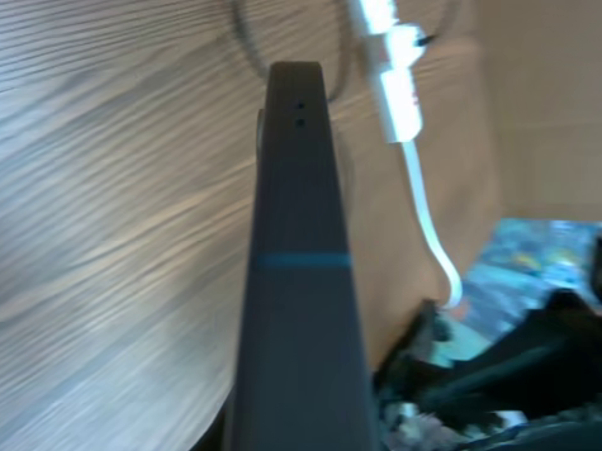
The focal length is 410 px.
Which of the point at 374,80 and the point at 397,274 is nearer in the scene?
the point at 374,80

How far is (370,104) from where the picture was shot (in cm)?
56.4

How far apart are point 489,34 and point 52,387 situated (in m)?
0.898

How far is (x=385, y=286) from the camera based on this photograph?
0.613 m

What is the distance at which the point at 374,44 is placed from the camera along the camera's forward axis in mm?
523

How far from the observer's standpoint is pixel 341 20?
0.511 meters

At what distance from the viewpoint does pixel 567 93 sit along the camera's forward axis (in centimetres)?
77.2

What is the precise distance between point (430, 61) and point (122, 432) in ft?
2.181

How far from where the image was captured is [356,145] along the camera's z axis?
546 millimetres

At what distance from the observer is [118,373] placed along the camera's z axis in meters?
0.331

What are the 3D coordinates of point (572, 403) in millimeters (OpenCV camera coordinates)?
(135, 88, 203)

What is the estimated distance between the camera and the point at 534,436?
0.569 feet

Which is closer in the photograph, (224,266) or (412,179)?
(224,266)

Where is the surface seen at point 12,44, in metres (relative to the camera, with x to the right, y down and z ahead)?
(-0.191, -0.119, 0.269)

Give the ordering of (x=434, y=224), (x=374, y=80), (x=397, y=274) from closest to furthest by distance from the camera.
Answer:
(x=374, y=80) → (x=397, y=274) → (x=434, y=224)

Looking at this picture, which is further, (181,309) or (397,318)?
(397,318)

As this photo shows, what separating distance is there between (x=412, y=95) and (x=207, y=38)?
1.089 ft

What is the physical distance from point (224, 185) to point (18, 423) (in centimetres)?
24.4

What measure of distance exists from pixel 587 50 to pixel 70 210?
0.848m

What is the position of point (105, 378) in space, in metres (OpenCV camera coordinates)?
(-0.155, 0.121, 0.323)

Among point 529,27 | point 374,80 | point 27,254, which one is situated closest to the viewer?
point 27,254

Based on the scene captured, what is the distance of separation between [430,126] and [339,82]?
0.243 meters

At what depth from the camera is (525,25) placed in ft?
2.497
